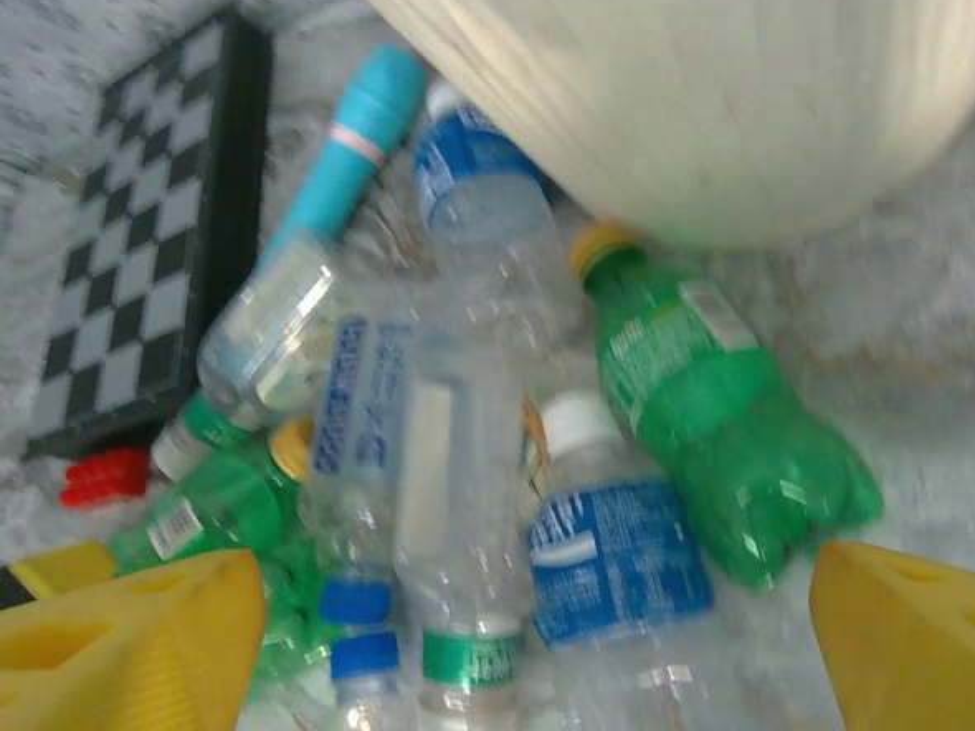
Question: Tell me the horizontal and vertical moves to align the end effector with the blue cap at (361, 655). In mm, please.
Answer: 74 millimeters left and 171 millimeters down

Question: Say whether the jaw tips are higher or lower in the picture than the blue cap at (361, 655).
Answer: higher

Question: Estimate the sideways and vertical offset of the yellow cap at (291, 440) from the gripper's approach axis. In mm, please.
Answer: 122 millimeters left and 116 millimeters down

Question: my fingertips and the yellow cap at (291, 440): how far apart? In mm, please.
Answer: 264 millimeters

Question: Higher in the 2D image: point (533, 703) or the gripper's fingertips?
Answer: the gripper's fingertips

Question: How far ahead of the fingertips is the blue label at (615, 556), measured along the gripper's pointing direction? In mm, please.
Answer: 94 millimeters

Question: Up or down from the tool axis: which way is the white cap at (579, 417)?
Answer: down

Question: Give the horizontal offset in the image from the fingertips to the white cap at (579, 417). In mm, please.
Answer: 19 millimeters right

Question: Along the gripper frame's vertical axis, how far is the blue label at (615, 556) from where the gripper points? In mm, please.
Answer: 87 millimeters down

